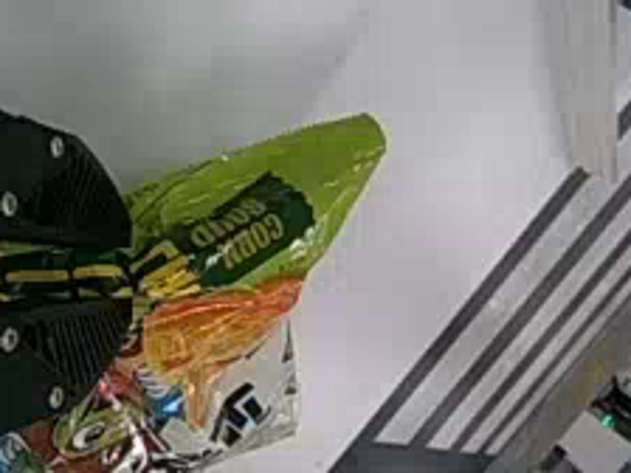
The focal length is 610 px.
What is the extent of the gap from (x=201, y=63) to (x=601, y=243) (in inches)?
165.39

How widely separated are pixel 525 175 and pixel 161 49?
1.265ft

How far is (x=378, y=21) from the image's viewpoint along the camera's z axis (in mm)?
316

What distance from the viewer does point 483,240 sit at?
1.825ft

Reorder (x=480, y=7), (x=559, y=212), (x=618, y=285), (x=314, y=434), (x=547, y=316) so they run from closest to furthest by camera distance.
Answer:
(x=480, y=7)
(x=314, y=434)
(x=559, y=212)
(x=547, y=316)
(x=618, y=285)

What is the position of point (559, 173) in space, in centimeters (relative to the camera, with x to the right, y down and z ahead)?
(23.6, -6.1, 59.3)

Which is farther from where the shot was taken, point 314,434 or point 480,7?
point 314,434

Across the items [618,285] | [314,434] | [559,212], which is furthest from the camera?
[618,285]

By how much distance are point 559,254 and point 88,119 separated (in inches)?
140.67

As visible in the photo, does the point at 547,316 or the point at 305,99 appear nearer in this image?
the point at 305,99

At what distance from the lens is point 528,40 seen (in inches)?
16.47

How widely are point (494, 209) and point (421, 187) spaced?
134mm

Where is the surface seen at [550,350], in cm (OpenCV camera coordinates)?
(190.2, 92.5, 487.6)

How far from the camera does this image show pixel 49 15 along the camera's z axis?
20.9 cm

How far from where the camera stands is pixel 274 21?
0.273 metres

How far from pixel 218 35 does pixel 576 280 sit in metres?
4.236

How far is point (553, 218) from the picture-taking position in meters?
3.069

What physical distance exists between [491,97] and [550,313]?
4.084m

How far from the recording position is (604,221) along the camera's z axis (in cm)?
372.9

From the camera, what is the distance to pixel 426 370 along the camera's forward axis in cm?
304.7

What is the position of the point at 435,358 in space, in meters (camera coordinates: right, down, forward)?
(0.602, 0.618, 3.044)

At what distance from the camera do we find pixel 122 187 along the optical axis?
0.872ft
